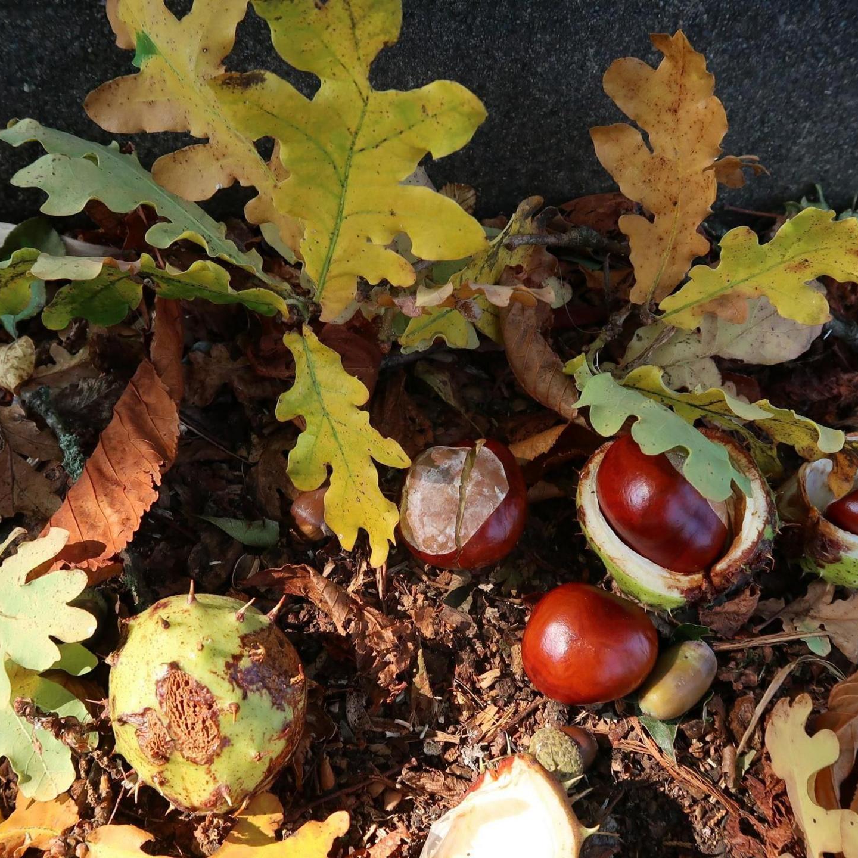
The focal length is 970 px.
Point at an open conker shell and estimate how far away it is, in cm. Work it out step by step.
Location: (689, 576)
Edges: (582, 531), (773, 535)
Apparent span = √((773 − 582)² + (535 − 531)²) = 191 px
Actual span ≈ 5.2 cm
Depth = focal length × actual span ÷ apparent span = 970 × 5.2 ÷ 191 = 26.4 cm
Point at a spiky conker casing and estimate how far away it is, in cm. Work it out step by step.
Location: (207, 699)
Edges: (194, 596), (218, 811)
Apparent span = √((218 − 194)² + (811 − 596)²) = 216 px
Actual span ≈ 5.1 cm
Depth = focal length × actual span ÷ apparent span = 970 × 5.1 ÷ 216 = 22.9 cm
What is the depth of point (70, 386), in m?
0.28
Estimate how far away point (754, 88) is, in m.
0.31
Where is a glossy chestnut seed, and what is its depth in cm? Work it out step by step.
Location: (658, 509)
Edges: (603, 455), (713, 563)
Apparent span = √((713 − 603)² + (563 − 455)²) = 154 px
Actual span ≈ 4.1 cm
Depth = focal length × actual span ÷ apparent span = 970 × 4.1 ÷ 154 = 25.8 cm
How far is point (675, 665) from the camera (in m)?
0.27
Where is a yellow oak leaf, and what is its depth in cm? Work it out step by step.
Location: (662, 159)
Edges: (659, 297), (666, 34)
Apparent span = √((666 − 659)² + (297 − 34)²) = 263 px
Actual span ≈ 7.1 cm
Depth = focal length × actual span ÷ apparent span = 970 × 7.1 ÷ 263 = 26.2 cm
